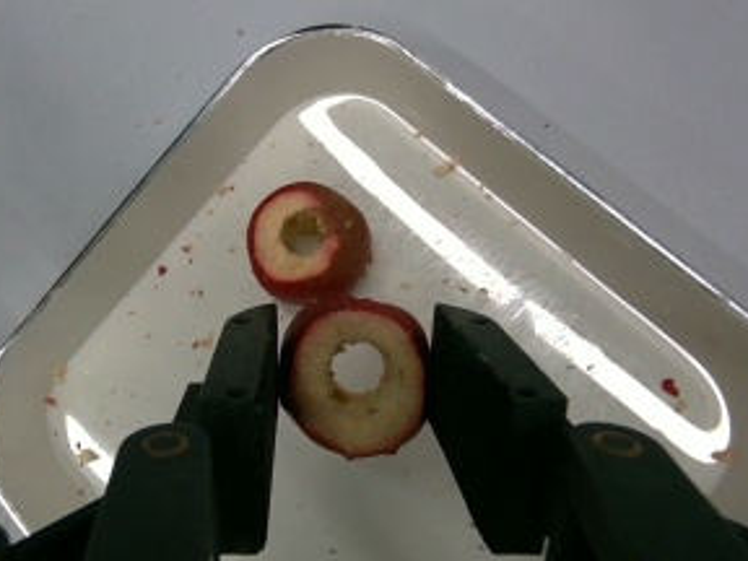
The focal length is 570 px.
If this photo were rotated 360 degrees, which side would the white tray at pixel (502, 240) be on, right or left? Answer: Right.
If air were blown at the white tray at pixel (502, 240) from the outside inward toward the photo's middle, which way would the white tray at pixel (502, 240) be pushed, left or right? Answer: Left.
